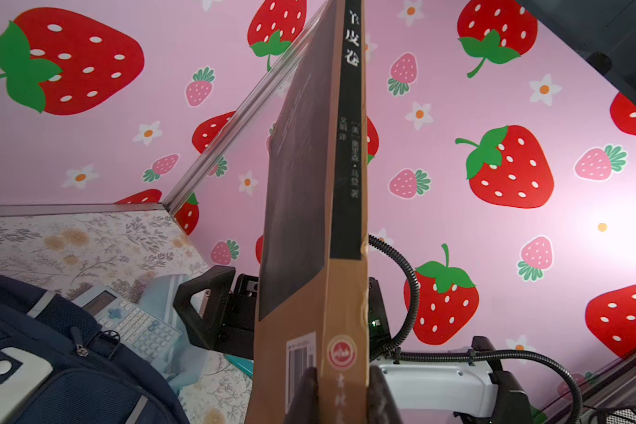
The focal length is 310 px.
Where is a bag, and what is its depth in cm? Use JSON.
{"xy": [30, 393], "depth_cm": 33.7}
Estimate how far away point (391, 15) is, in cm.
77.1
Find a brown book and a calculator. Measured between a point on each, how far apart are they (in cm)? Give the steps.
Brown book: pixel (311, 329), depth: about 9.7 cm
Calculator: pixel (149, 337), depth: about 52.0 cm
Difference in the image plane: about 35.6 cm
Depth difference = 52.0 - 9.7 = 42.3 cm
Straight-line distance = sqrt(difference in the image plane^2 + depth difference^2) = sqrt(35.6^2 + 42.3^2) = 55.3 cm
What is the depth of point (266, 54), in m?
0.762
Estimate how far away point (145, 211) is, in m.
0.786
